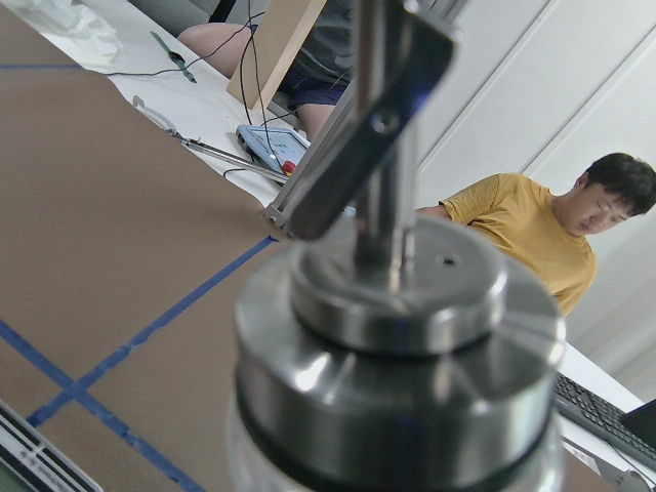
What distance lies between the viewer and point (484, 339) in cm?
12.5

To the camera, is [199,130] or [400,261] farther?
[199,130]

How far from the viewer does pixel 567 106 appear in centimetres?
222.0

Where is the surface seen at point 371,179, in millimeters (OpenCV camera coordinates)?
(11, -17, 123)

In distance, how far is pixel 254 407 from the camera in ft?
0.410

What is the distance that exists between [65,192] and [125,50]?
0.778 metres

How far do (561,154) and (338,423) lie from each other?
250.3cm

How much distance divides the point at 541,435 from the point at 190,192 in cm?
56.5

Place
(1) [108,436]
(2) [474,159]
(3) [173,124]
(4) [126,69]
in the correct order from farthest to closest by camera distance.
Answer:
(2) [474,159], (4) [126,69], (3) [173,124], (1) [108,436]

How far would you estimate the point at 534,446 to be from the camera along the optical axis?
0.125 m

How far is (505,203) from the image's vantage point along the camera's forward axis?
1569mm

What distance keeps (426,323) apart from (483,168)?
2463 millimetres

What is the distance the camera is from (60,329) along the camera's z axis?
1.219 ft

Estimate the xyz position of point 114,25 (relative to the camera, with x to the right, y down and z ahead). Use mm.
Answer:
(-550, -562, 1210)

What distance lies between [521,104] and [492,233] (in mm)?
1042

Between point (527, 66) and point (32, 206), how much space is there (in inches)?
89.83

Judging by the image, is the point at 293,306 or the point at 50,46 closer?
the point at 293,306

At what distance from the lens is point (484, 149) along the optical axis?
239.1 centimetres

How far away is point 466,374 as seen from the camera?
0.116m

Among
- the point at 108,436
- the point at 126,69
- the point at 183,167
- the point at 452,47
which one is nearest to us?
the point at 452,47

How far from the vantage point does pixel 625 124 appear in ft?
7.138

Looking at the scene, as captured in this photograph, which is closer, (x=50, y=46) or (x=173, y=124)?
(x=50, y=46)

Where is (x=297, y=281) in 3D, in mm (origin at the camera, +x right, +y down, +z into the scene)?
(-9, 10, 130)
